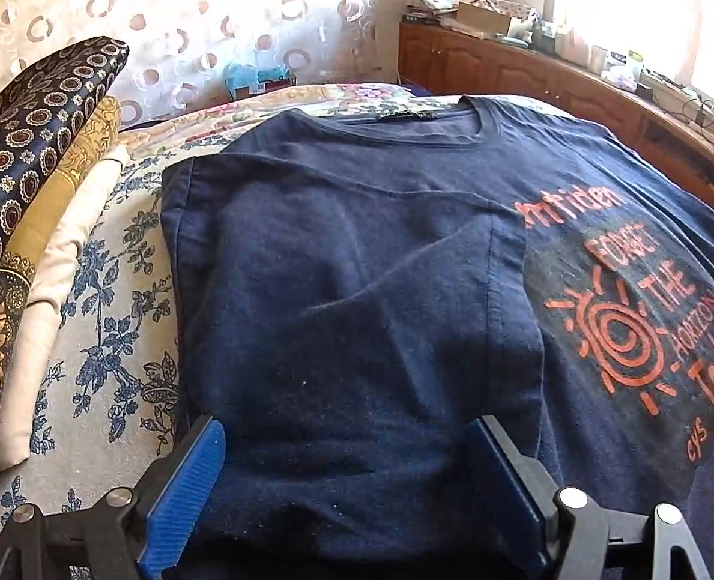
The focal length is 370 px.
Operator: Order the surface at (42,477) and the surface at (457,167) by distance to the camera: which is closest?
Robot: surface at (42,477)
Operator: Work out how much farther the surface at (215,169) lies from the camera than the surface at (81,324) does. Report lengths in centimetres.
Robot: 6.1
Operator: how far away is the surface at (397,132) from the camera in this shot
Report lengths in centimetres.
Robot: 27.5
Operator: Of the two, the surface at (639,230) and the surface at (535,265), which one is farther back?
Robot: surface at (639,230)
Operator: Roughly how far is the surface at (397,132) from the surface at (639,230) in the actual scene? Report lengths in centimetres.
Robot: 19.9
